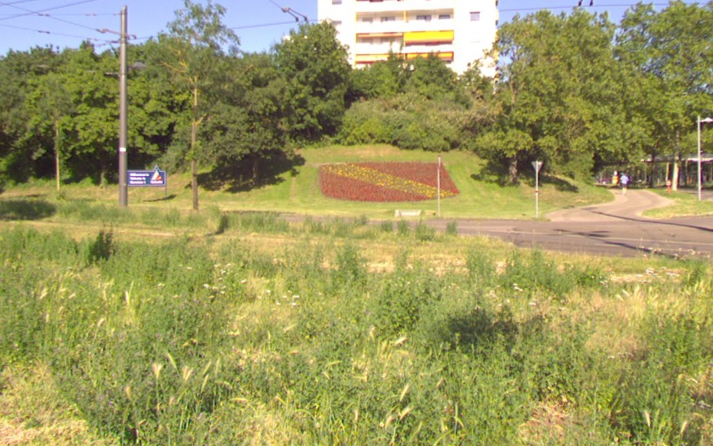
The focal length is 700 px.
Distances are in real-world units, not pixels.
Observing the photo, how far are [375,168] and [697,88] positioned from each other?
1480 inches

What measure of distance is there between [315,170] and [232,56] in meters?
25.5

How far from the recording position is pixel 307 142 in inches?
2132

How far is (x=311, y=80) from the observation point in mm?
51187

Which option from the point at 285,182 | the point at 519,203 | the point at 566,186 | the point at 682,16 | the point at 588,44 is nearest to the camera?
the point at 519,203

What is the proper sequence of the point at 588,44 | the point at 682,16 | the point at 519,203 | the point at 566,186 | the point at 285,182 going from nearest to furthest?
the point at 519,203, the point at 285,182, the point at 566,186, the point at 682,16, the point at 588,44

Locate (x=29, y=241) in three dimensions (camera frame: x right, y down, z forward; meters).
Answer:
(-5.95, 0.32, 12.84)

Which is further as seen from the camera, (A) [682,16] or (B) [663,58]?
(B) [663,58]

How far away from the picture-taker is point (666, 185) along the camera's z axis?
203ft

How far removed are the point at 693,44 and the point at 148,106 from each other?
51.6 metres

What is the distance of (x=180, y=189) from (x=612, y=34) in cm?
4774

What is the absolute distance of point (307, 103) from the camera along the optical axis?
51.5 metres

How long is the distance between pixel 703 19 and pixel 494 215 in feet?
147

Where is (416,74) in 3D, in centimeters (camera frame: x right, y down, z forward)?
(543, -1312, 6299)

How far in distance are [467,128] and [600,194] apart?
12731 mm

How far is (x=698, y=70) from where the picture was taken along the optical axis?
66.1 metres

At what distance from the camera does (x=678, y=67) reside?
2734 inches

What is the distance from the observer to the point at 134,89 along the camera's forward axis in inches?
2148

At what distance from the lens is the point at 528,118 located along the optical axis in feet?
151

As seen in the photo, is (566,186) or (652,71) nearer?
(566,186)

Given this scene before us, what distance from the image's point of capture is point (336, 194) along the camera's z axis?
44.6 meters

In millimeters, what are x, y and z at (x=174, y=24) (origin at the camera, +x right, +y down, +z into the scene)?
(-6390, -6794, 24307)

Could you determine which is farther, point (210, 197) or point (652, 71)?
point (652, 71)
